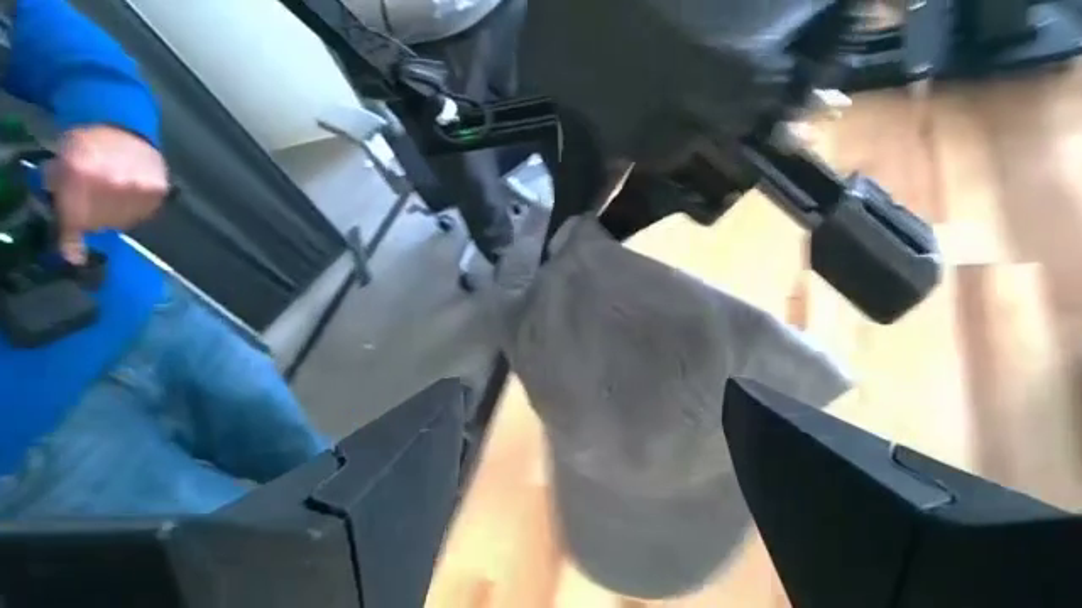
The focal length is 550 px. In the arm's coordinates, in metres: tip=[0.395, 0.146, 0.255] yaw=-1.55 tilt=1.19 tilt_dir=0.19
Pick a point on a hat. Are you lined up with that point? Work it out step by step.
Hat: pixel (651, 406)
Where the gripper would land if it went straight down: below the picture
Gap right in the picture ≈ -0.007 m
Gap up in the picture ≈ 0.054 m
Picture right, in the arm's axes = (cos(yaw), sin(yaw)) = (cos(-1.55), sin(-1.55)) = (0.021, -1.000)
Picture up, in the arm's axes = (-sin(yaw), cos(yaw)) = (1.000, 0.021)
Move = gap right × picture right + gap up × picture up = -0.007 × (0.021, -1.000) + 0.054 × (1.000, 0.021) = (0.054, 0.008) m
Goal = tip + move = (0.395, 0.146) + (0.054, 0.008) = (0.449, 0.154) m
Distance to move = √(0.054² + 0.008²) = 0.055 m
Lined up (within 0.02 m)? 0.055 ≥ 0.02, so no
